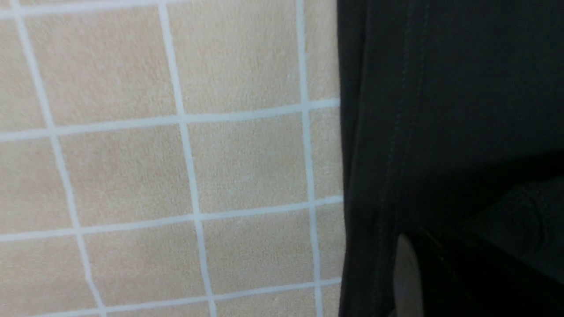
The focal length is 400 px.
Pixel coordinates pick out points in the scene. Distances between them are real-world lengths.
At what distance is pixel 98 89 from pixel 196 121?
37 mm

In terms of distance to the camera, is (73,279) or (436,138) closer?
(436,138)

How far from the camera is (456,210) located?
161mm

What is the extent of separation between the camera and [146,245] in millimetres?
170

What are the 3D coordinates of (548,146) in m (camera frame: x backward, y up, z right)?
(-0.155, 0.007, 0.103)

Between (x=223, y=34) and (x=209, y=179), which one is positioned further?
(x=209, y=179)

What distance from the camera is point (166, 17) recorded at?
139 millimetres

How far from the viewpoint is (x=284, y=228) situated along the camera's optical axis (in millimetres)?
172

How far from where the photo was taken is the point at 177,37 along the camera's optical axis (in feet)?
0.464

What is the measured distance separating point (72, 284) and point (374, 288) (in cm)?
13.1

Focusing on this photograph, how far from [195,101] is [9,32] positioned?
0.067 meters

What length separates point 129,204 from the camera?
16.3 cm

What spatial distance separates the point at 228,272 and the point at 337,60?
0.102m

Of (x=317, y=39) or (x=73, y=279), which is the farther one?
(x=73, y=279)

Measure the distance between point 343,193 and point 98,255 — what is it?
10.7cm

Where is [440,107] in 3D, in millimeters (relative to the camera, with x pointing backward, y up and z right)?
(-148, 21, 58)

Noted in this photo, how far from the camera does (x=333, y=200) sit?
0.552 feet

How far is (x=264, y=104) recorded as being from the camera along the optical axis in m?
0.152

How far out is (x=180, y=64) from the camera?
5.71 inches

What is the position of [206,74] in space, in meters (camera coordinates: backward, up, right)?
(-0.147, 0.033, -0.028)

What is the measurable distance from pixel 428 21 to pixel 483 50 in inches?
0.92
